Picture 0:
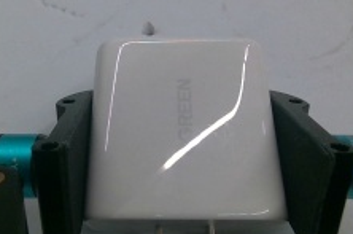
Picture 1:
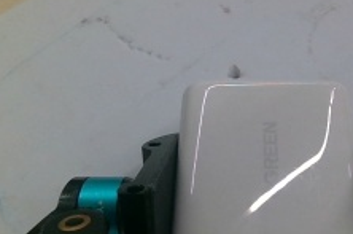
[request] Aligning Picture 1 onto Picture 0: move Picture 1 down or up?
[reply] Up
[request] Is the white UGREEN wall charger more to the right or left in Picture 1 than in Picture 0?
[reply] Right
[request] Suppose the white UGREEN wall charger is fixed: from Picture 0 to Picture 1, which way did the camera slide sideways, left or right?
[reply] Left
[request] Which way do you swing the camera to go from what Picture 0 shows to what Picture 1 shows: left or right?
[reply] Left
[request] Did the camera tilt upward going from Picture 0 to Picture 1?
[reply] Yes
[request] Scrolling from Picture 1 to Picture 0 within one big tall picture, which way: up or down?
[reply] Down
